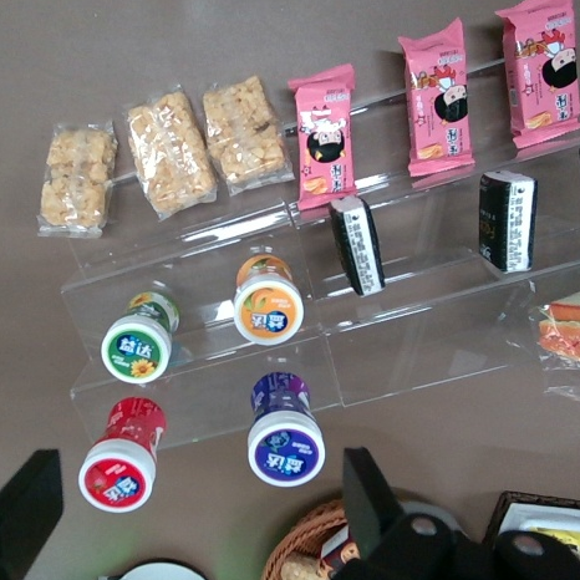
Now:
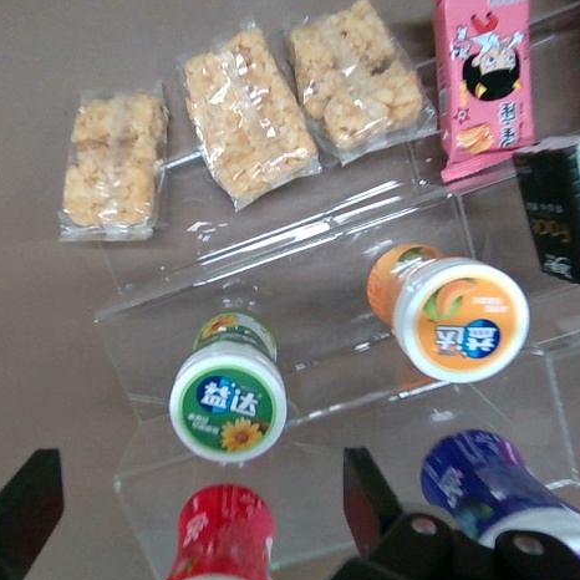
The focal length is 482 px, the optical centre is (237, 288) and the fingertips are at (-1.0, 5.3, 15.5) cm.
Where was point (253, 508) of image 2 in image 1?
[151, 410]
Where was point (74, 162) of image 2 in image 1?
[48, 179]
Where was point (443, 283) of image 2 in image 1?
[254, 290]
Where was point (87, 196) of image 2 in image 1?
[57, 205]
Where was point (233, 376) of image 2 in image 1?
[137, 335]
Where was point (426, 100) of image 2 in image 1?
[285, 157]
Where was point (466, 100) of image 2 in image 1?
[309, 161]
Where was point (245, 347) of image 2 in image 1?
[146, 318]
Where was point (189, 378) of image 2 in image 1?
[112, 335]
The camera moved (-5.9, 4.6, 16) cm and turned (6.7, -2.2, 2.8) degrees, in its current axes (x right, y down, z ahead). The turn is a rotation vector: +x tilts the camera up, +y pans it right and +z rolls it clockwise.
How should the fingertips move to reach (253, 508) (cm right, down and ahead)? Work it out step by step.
In image 1: (151, 410)
Lens distortion: small
With the camera's turn undone = (151, 410) rotated by (-6.7, 2.2, -2.8) degrees = (175, 475)
Disparity in x = 175 - 253 = -78 px
Pixels from centre = 175 - 237 = -62 px
Depth = (focal length * move right - pixels from centre * move ahead) / disparity = (482 * (-5.9) - (-62) * 16) / (-78) = (-2843.8 - (-992)) / (-78) = -1851.8 / (-78) = 23.7 cm
Right of the camera = (x - centre x) * depth / focal length = (253 - 237) * 23.7 / 482 = 0.8 cm
Down from the camera = (y - centre y) * depth / focal length = (508 - 288) * 23.7 / 482 = 10.8 cm
Offset = (right, down, depth) - fingertips = (0.8, 10.8, 23.7) - (-1.0, 5.3, 15.5) = (1.8, 5.5, 8.2) cm
Between the fingers? no
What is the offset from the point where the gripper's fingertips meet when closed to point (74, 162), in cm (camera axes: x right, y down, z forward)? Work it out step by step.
In image 1: (48, 179)
Lens distortion: small
With the camera's turn undone = (48, 179) rotated by (-6.7, 2.2, -2.8) degrees = (69, 247)
Disparity in y = 247 - 162 = 85 px
Pixels from centre = 247 - 288 = -41 px
Depth = (focal length * move down - pixels from centre * move ahead) / disparity = (482 * 4.6 - (-41) * 16) / 85 = (2217.2 - (-656)) / 85 = 2873.2 / 85 = 33.8 cm
Right of the camera = (x - centre x) * depth / focal length = (74 - 237) * 33.8 / 482 = -11.4 cm
Down from the camera = (y - centre y) * depth / focal length = (162 - 288) * 33.8 / 482 = -8.8 cm
Offset = (right, down, depth) - fingertips = (-11.4, -8.8, 33.8) - (-1.0, 5.3, 15.5) = (-10.4, -14.1, 18.3) cm
Between the fingers? no
